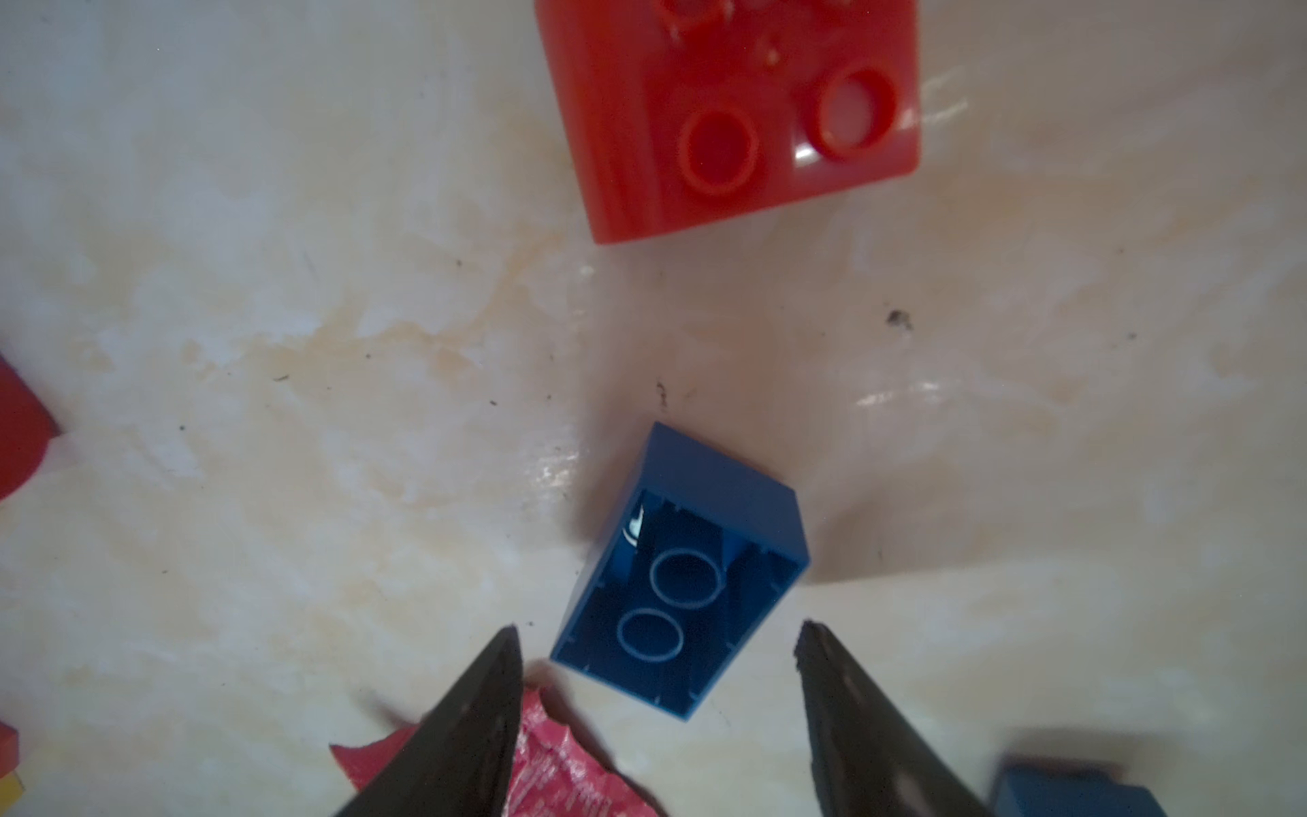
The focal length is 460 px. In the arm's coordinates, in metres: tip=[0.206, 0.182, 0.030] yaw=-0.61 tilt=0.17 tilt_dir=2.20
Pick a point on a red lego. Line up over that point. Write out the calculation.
Red lego: at (736, 113)
Where the gripper would land: (655, 651)
Gap right in the image ≈ 0.010 m
Gap up in the image ≈ 0.090 m
Image right, in the arm's axes = (cos(yaw), sin(yaw)) = (cos(-0.61), sin(-0.61)) = (0.820, -0.573)
Image up, in the arm's axes = (-sin(yaw), cos(yaw)) = (0.573, 0.820)
Move = gap right × image right + gap up × image up = 0.010 × (0.820, -0.573) + 0.090 × (0.573, 0.820) = (0.060, 0.068) m
Target = tip + move = (0.206, 0.182) + (0.060, 0.068) = (0.266, 0.250) m
Length of the move = √(0.060² + 0.068²) = 0.091 m
Already lined up (within 0.02 m)? 0.091 ≥ 0.02, so no
